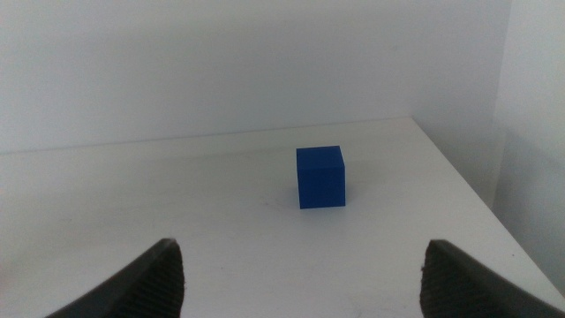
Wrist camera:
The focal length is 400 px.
- Give the depth of the blue cube seen at (320, 177) relative to the camera. I need it in centimeters. Roughly is fine. Return JSON.
- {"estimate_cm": 43}
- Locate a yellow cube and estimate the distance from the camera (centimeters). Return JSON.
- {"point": null, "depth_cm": null}
